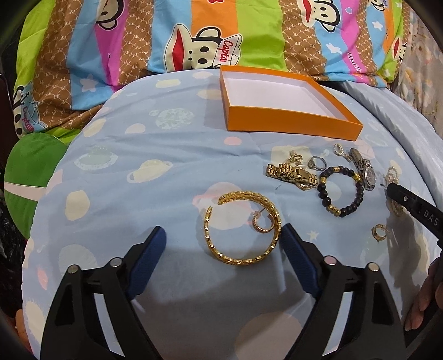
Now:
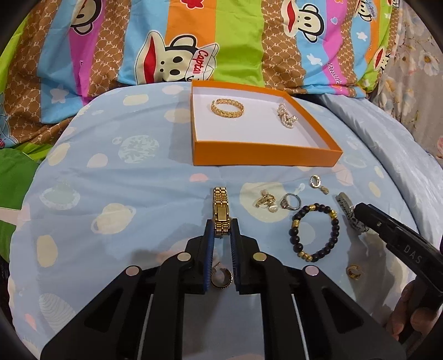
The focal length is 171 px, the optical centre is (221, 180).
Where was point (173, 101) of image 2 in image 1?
[204, 83]
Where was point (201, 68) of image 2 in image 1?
[227, 57]
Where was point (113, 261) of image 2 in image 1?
[147, 208]
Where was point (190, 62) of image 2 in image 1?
[216, 51]
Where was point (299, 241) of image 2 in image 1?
[328, 196]
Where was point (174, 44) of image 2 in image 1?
[200, 35]
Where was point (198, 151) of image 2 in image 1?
[232, 116]
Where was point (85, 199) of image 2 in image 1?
[122, 158]
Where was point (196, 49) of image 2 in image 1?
[221, 39]
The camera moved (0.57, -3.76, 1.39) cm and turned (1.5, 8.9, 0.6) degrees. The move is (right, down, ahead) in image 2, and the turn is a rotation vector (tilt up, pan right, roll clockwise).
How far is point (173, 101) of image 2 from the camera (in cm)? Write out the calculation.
Match in image 1: (204, 83)
Lens distortion: too large to triangulate
Estimated depth ≈ 27.4 cm
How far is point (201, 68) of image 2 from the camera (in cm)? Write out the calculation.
Match in image 1: (227, 57)
Lens distortion: too large to triangulate
Estimated depth ≈ 38.4 cm
